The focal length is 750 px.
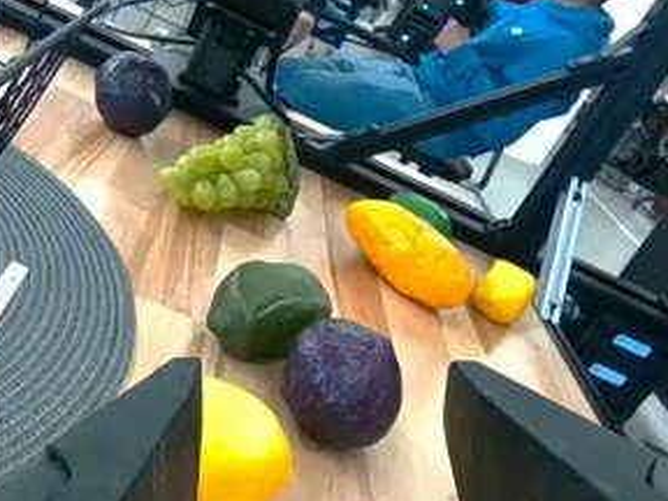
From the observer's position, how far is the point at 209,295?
0.45 metres

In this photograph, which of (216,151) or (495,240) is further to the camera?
(495,240)

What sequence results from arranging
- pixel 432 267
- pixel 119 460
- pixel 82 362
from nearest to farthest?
pixel 119 460, pixel 82 362, pixel 432 267

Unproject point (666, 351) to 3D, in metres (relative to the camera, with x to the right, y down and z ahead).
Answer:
(0.370, 0.114, 0.871)

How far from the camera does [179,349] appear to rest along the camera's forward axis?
38.7 centimetres

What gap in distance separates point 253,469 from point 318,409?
3.15 inches

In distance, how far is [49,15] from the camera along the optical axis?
2.352ft

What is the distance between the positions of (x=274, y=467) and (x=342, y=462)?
0.09m

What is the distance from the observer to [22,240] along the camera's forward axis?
0.39m

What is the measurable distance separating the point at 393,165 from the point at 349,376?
1.555 ft

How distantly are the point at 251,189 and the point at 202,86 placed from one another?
0.23 meters

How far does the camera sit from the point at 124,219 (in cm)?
47.5

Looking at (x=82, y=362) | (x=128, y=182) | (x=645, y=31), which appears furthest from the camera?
(x=645, y=31)

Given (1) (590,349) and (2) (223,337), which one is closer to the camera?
(2) (223,337)

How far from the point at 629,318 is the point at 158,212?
572 mm

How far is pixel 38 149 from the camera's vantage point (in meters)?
0.50

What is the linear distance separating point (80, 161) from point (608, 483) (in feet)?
1.62

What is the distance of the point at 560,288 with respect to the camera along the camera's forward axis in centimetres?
74.3

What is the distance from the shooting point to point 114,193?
1.625ft

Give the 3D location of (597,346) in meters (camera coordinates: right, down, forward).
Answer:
(0.292, 0.108, 0.867)

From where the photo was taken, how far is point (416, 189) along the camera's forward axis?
822 millimetres

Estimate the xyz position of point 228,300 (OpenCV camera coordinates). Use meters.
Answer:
(-0.057, 0.027, 0.400)

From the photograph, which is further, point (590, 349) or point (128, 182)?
point (590, 349)
